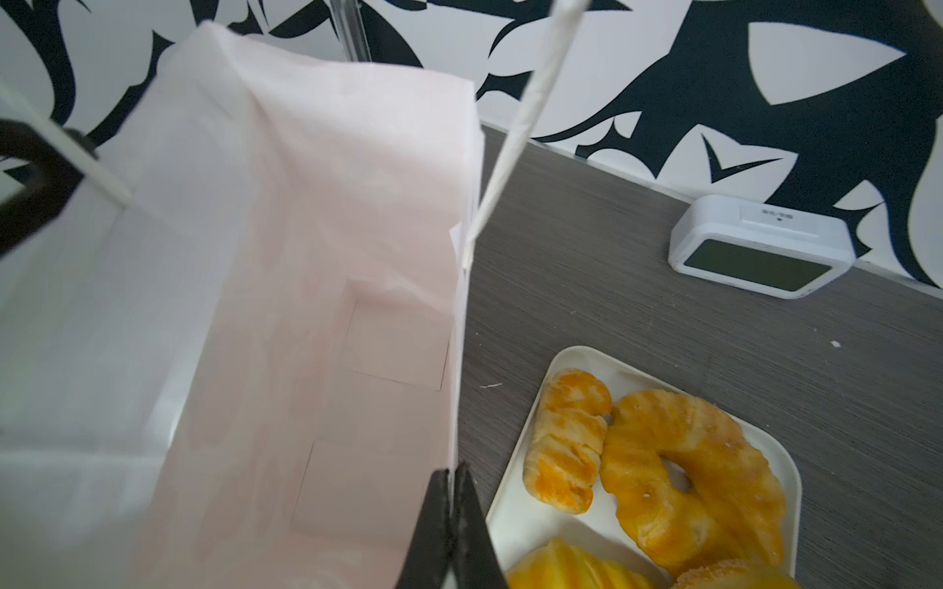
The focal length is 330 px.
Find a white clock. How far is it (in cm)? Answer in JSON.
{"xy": [754, 246], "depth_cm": 32.4}
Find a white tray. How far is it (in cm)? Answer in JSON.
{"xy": [525, 522], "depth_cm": 29.0}
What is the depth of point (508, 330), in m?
0.37
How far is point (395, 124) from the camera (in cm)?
12.9
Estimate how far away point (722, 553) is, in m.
0.24
